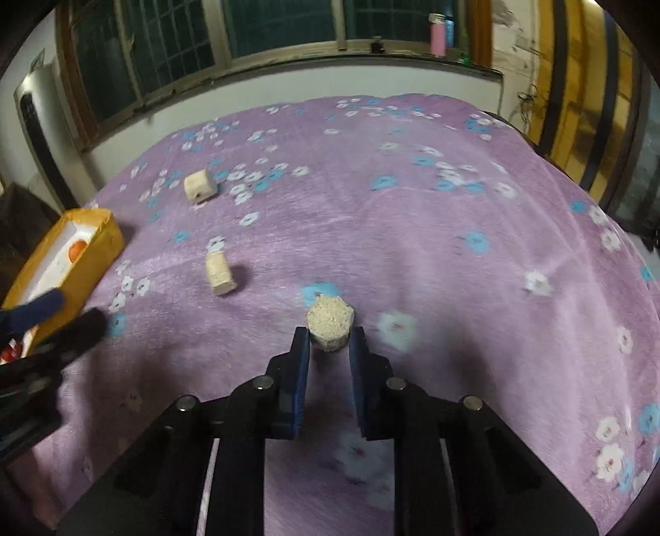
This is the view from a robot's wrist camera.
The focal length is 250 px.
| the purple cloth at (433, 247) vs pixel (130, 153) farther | pixel (130, 153) |
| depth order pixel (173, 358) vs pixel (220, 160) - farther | pixel (220, 160) |
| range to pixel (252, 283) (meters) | 0.164 |
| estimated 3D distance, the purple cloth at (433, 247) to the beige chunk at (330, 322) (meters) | 0.087 |
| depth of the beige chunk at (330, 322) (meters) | 0.119 |
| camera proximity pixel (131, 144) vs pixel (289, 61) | pixel (289, 61) |
